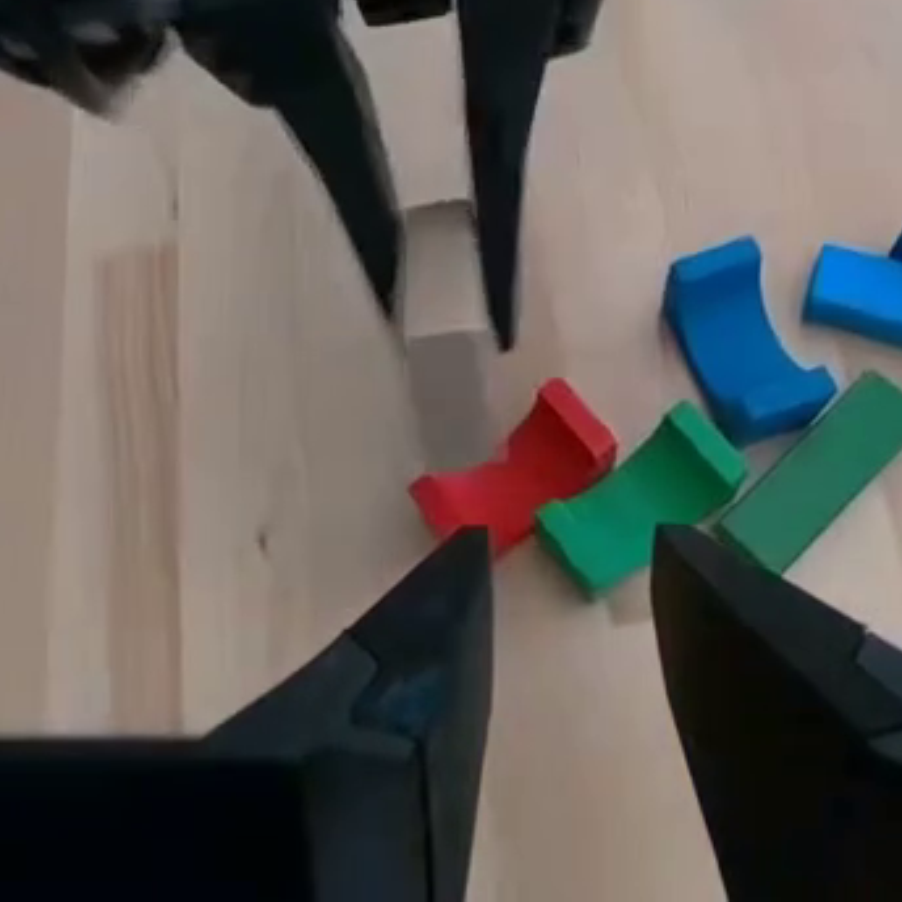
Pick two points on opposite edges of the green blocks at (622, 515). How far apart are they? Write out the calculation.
Physical size ≈ 6.1 cm
Endpoints: (562, 562), (722, 439)
Size in the image = √((722 - 562)² + (562 - 439)²) = 202 px
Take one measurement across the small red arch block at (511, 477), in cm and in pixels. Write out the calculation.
Physical size ≈ 6.1 cm
Endpoints: (436, 535), (595, 415)
Size in the image = √((595 - 436)² + (535 - 415)²) = 199 px
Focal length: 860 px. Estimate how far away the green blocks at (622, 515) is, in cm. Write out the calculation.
Depth = focal length · physical size / size in the image = 860 · 6.1 / 202 = 26.0 cm
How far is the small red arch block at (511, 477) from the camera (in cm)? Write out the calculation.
Depth = focal length · physical size / size in the image = 860 · 6.1 / 199 = 26.4 cm
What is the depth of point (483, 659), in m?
0.09
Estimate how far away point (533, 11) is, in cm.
15.8
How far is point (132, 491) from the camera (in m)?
0.30
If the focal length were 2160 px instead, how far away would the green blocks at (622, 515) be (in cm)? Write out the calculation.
Depth = focal length · physical size / size in the image = 2160 · 6.1 / 202 = 65.2 cm
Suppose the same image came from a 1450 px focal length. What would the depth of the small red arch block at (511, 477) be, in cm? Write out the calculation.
Depth = focal length · physical size / size in the image = 1450 · 6.1 / 199 = 44.4 cm
